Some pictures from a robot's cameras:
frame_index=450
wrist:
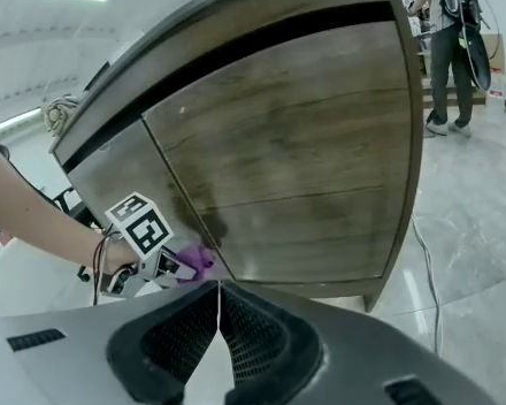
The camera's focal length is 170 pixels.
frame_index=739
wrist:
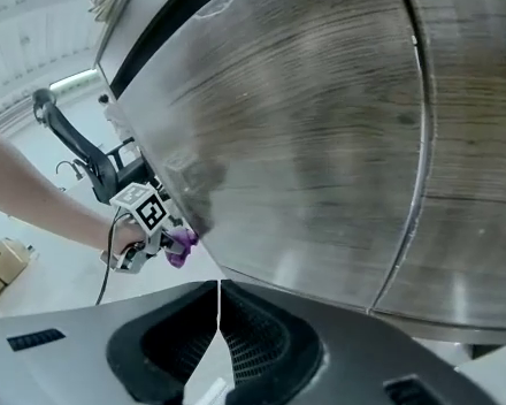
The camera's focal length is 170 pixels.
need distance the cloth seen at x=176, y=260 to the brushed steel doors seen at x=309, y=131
Best guess: 39.4cm.
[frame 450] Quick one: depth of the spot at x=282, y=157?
23.9cm, roughly.
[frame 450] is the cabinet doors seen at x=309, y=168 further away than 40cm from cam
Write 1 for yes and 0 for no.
0
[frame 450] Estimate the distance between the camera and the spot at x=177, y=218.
Somewhere near 34.4cm.
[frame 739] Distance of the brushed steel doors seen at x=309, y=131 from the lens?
That's 13.9cm.
